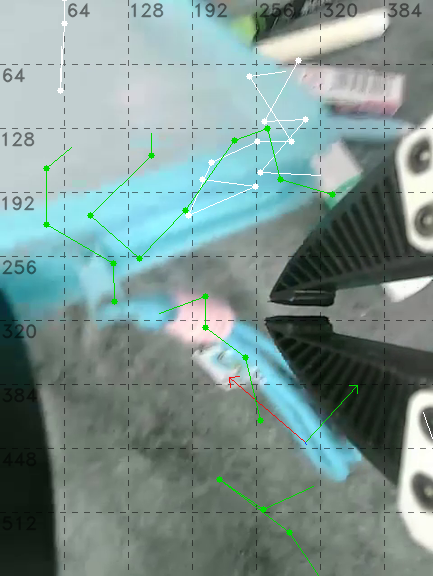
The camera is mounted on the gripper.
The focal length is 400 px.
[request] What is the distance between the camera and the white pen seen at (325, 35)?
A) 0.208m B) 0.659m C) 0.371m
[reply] A)
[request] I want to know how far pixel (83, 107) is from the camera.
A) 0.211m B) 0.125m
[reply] A)
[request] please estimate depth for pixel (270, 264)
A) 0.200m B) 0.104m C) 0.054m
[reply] A)
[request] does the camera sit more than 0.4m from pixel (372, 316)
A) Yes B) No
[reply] B)
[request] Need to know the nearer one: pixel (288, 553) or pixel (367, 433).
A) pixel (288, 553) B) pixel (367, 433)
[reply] B)
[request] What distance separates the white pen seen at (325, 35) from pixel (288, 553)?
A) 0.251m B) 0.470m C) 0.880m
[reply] A)
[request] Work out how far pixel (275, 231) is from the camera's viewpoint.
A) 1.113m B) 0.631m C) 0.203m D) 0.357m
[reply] C)
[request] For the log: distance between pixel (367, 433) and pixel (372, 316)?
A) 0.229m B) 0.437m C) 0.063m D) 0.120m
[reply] D)
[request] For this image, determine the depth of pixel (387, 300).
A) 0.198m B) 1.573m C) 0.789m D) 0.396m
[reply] A)
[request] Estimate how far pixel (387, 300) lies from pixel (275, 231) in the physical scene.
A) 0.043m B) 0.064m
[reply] B)
